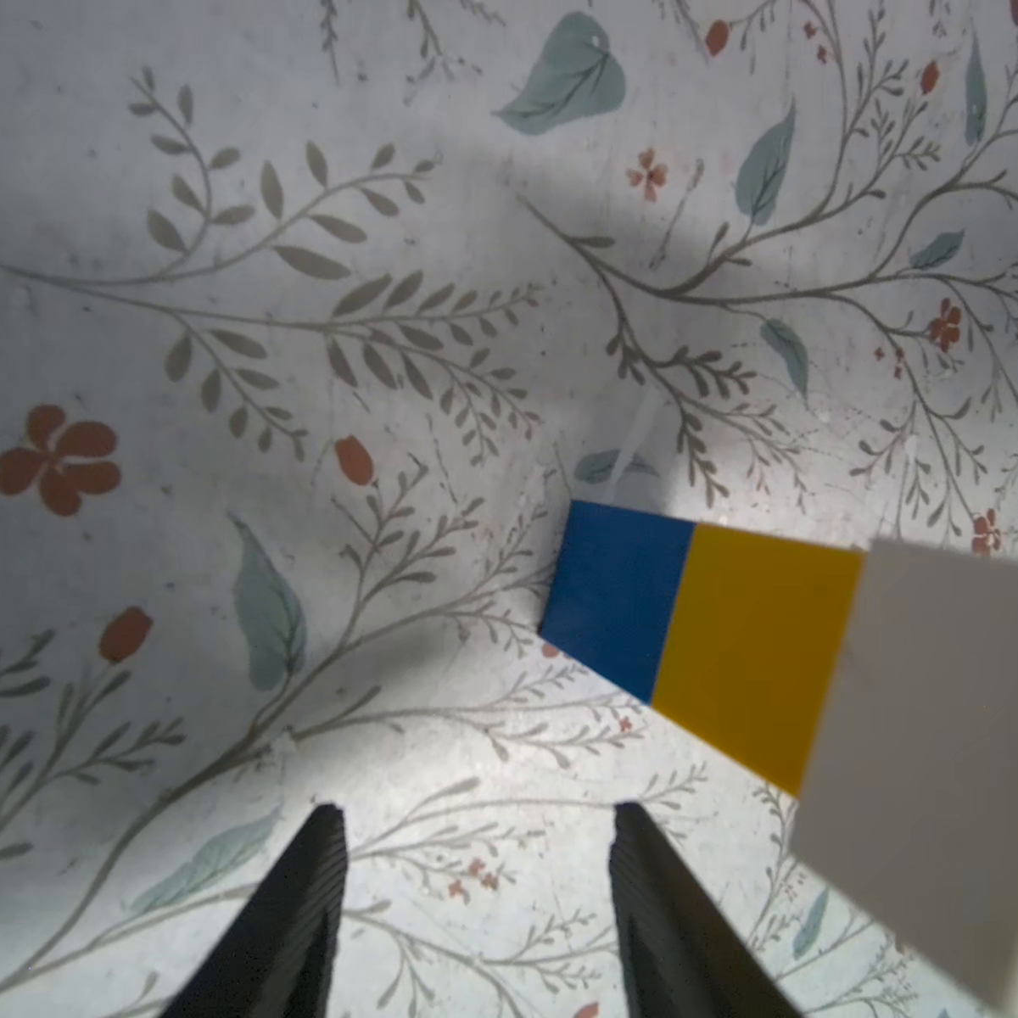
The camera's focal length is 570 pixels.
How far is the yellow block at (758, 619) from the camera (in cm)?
8.0
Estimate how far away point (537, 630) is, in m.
0.13
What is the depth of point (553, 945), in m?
0.14
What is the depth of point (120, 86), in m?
0.09
